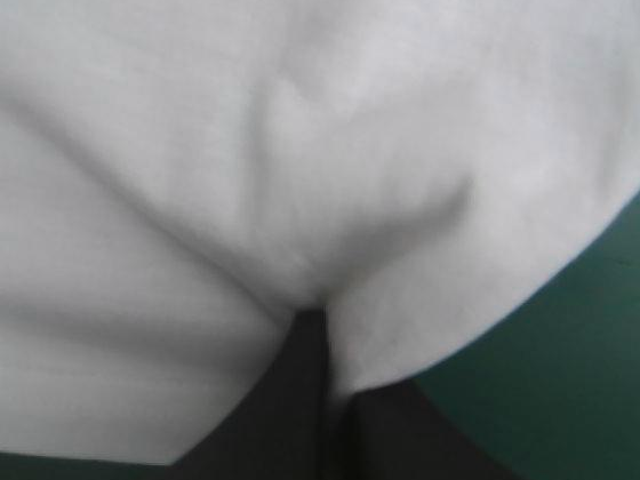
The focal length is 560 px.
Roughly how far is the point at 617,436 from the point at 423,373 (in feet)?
0.150

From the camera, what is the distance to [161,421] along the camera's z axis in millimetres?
126

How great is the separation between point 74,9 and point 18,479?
0.349ft

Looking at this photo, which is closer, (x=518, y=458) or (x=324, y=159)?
(x=324, y=159)

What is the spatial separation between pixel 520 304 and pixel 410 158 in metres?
0.038

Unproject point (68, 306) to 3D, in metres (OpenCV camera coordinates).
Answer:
(-0.051, 0.013, 0.117)

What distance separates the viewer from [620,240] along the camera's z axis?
113 mm

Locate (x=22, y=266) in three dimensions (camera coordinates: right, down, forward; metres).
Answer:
(-0.059, 0.005, 0.114)

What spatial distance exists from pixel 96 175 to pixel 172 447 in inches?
2.40

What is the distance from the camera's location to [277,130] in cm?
10.5

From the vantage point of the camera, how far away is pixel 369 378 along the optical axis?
9.2 cm

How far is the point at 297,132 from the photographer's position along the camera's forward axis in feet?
0.344

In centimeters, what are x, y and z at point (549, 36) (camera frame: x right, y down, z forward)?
(4.4, -3.9, 10.6)

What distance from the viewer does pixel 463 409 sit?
5.08 inches

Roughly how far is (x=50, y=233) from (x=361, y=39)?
0.072m

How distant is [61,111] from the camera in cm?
10.4

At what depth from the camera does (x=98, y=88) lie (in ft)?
0.340

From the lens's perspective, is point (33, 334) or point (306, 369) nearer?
point (306, 369)

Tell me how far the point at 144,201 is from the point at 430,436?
66mm

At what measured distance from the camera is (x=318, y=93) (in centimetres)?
10.5
